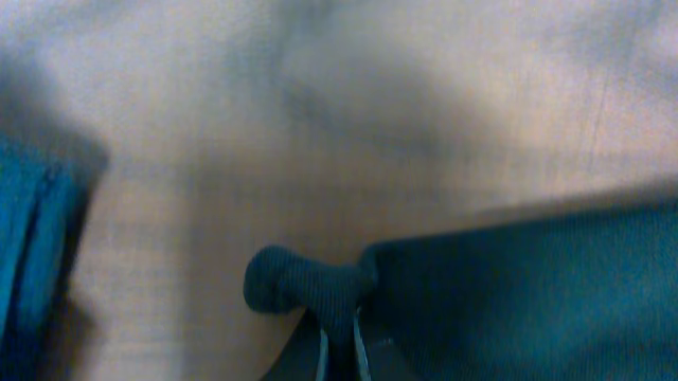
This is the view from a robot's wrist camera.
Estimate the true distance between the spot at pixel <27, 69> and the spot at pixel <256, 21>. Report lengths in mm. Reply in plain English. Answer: Just about 72 mm.
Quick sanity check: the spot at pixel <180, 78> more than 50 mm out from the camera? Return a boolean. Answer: True
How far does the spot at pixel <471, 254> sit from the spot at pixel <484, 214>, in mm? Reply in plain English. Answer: About 13 mm apart.
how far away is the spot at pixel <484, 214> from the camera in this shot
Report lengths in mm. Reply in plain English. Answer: That's 103 mm.
